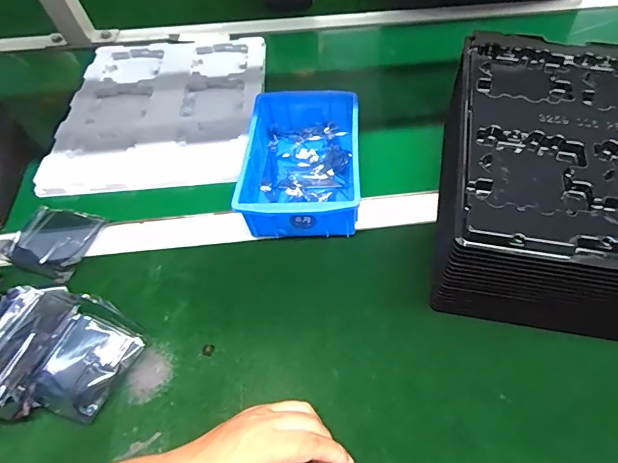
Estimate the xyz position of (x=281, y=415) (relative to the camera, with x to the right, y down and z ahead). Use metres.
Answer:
(-0.020, 0.141, 0.313)

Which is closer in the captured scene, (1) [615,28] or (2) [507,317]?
(2) [507,317]

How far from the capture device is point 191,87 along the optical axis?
0.65 m

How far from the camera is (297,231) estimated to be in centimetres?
45.7

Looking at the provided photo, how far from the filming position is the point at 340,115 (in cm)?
54.0

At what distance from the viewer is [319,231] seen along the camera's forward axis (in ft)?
1.50

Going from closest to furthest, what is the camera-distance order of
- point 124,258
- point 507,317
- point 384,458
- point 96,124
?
point 384,458 → point 507,317 → point 124,258 → point 96,124

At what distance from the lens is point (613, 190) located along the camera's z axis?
302 mm

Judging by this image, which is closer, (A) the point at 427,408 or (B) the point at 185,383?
(A) the point at 427,408

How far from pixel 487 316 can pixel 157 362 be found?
0.32m

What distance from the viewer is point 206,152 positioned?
0.57m

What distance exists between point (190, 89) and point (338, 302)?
0.43 metres

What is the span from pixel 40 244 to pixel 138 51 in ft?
1.30

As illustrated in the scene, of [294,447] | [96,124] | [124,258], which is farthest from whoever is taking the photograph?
[96,124]

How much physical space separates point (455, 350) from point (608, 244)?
6.43 inches

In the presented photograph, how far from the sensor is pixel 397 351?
0.38 meters

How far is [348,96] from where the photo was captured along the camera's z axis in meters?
0.52

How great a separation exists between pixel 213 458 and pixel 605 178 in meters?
0.38

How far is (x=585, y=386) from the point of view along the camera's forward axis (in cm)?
33.8

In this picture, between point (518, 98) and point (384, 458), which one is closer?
point (384, 458)

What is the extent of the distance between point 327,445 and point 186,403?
0.14m

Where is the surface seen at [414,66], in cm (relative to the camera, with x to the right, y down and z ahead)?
(17.6, -27.5, 64.9)

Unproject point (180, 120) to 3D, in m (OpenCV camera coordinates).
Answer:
(-0.182, -0.161, 0.603)
